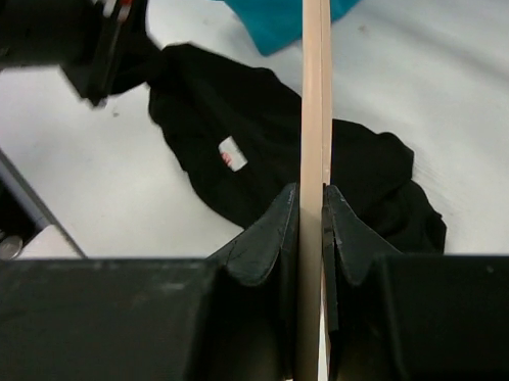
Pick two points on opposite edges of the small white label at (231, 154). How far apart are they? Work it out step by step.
Actual size ~ 3.5 cm
Edges: (222, 141), (240, 168)
Size in pixels = sqrt((240 - 222)**2 + (168 - 141)**2) = 32 px
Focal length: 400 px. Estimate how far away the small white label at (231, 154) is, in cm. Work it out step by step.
Distance = focal length * actual size / size in pixels = 400 * 3.5 / 32 = 43.8 cm
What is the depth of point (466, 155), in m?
0.443
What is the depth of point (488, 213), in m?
0.410
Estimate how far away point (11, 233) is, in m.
0.483
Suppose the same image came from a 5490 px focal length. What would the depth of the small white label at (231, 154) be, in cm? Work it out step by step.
Distance = focal length * actual size / size in pixels = 5490 * 3.5 / 32 = 600.5 cm
